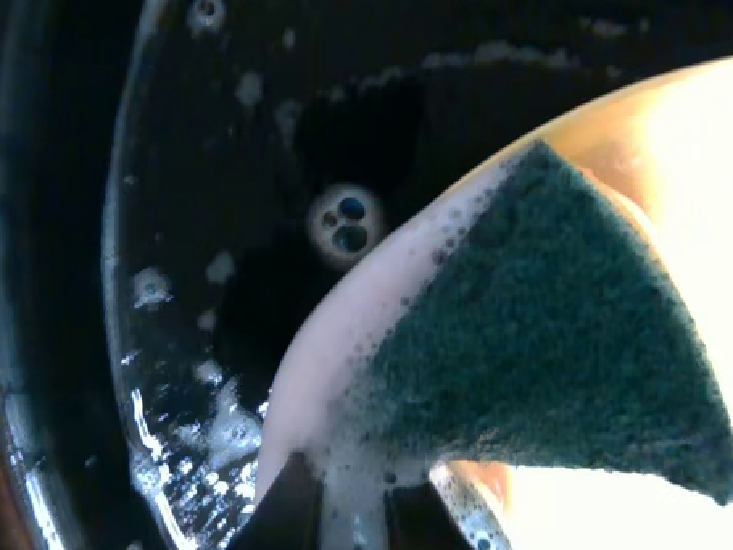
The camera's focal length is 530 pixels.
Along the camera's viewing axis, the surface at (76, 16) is 9.1 cm out.
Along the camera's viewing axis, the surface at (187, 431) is 10.8 cm out.
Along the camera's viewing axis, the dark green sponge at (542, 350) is 8.8 cm out.
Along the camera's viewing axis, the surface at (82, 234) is 10.0 cm out.
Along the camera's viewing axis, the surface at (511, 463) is 9.1 cm out.
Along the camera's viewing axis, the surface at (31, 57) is 9.2 cm out.
